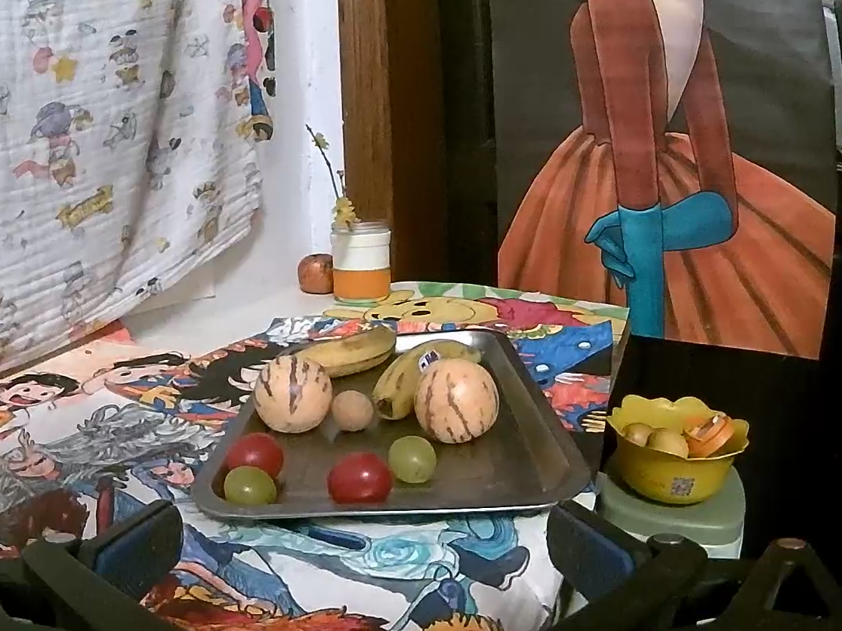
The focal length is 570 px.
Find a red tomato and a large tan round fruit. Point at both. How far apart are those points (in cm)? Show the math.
Red tomato: pixel (359, 477), depth ≈ 26.5 cm
Large tan round fruit: pixel (456, 406), depth ≈ 32.5 cm
Gap across the image ≈ 6.3 cm
Depth gap = 32.5 - 26.5 = 6.0 cm
Straight-line distance = sqrt(gap across the image^2 + depth gap^2) = sqrt(6.3^2 + 6.0^2) = 8.7 cm
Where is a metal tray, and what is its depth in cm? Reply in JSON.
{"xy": [528, 463], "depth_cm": 30.8}
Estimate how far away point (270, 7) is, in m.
0.714
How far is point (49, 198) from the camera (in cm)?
46.5
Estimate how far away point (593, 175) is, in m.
0.843
